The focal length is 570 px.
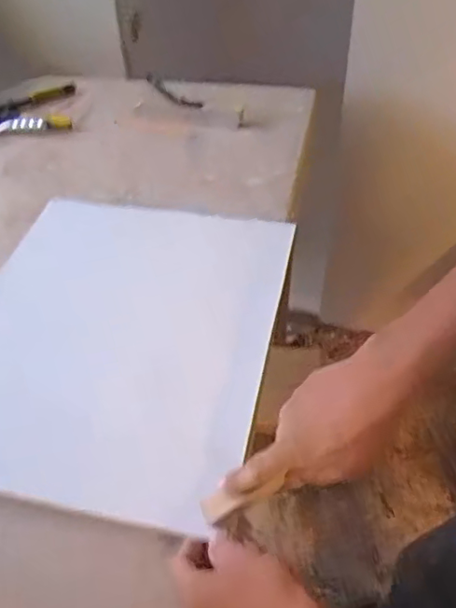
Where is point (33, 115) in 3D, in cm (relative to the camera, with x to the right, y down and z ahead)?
(-35.8, -34.7, 104.2)

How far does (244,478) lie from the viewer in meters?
0.491

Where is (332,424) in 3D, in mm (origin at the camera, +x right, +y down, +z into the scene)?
(81, 94, 453)

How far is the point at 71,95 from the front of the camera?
111.4cm

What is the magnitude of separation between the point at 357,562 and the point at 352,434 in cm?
94.1

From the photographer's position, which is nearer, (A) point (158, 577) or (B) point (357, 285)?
(A) point (158, 577)

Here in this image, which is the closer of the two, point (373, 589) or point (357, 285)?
point (373, 589)

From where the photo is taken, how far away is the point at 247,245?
2.718ft

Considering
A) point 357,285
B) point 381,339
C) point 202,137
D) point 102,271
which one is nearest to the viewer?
point 381,339

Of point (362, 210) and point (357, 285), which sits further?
point (357, 285)

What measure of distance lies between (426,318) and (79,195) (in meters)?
0.653

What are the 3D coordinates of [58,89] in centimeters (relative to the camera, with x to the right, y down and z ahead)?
(-33.6, -42.5, 112.4)

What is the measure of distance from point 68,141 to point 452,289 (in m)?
0.814

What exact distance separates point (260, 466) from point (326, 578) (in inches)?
35.08

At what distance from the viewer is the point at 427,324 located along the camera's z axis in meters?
0.422

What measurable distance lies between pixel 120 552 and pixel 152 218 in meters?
0.465

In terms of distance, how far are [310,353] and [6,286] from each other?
2.457 ft

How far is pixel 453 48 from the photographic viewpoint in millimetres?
1137

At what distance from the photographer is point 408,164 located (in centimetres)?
132.4

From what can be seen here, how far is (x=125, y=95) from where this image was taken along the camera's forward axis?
1083 mm

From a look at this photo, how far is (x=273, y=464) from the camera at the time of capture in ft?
1.579

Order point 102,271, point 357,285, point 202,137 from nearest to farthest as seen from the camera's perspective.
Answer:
point 102,271 < point 202,137 < point 357,285

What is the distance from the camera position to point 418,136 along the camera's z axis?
1.276 meters
